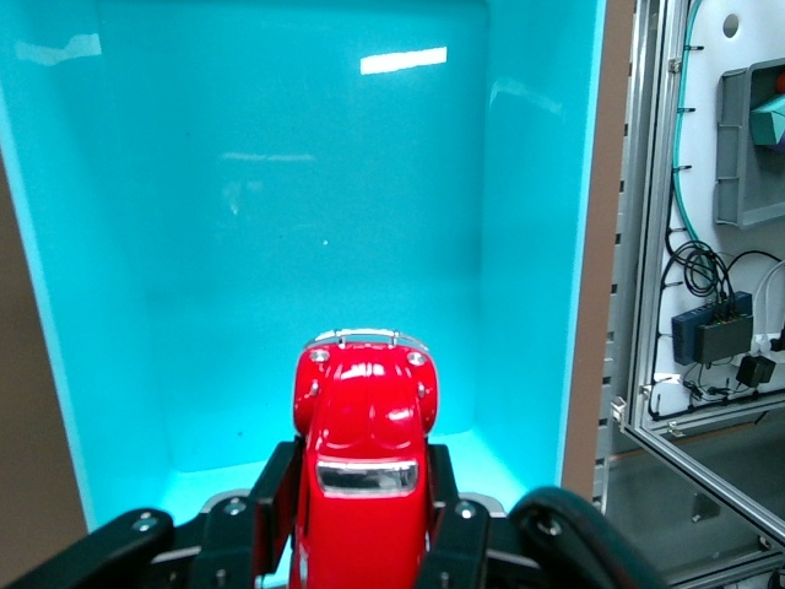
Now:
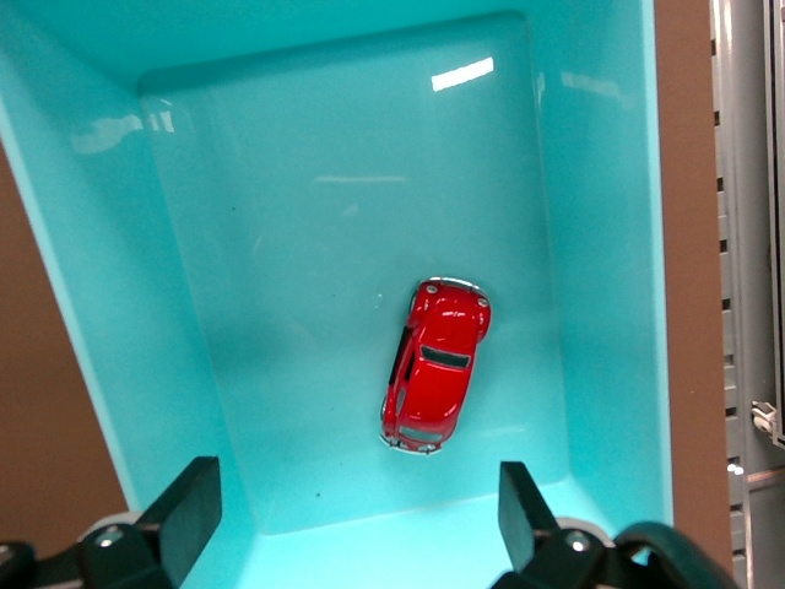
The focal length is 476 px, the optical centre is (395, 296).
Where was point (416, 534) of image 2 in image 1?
hidden
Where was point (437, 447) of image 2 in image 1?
hidden
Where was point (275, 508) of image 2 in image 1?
[194, 446]
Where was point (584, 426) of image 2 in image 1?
[493, 380]
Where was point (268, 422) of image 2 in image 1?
[197, 358]
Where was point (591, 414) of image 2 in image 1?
[501, 368]
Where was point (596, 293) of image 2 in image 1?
[520, 260]
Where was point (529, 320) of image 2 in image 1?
[456, 283]
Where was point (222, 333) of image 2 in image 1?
[160, 262]
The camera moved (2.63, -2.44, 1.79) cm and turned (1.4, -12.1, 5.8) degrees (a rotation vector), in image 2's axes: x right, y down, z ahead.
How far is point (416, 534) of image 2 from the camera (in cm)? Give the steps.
Match in image 1: hidden, so can't triangulate
Estimated depth ≈ 30.5 cm
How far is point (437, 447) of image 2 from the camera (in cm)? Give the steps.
Match in image 1: hidden, so can't triangulate
Estimated depth ≈ 29.6 cm
